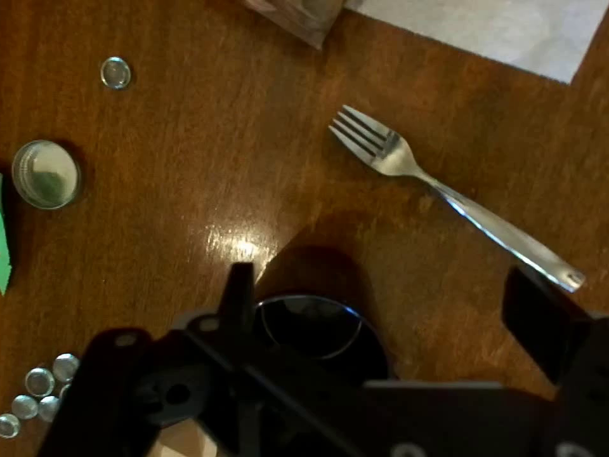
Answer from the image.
[INFO] the cup at pixel (x=317, y=320) depth value: 28.8 centimetres
[INFO] the point at (x=252, y=165) depth value: 29.1 centimetres
[INFO] the fork at pixel (x=488, y=223) depth value: 28.0 centimetres
[INFO] the point at (x=563, y=43) depth value: 26.8 centimetres
[INFO] the point at (x=383, y=51) depth value: 27.5 centimetres
[INFO] the point at (x=395, y=388) depth value: 9.7 centimetres
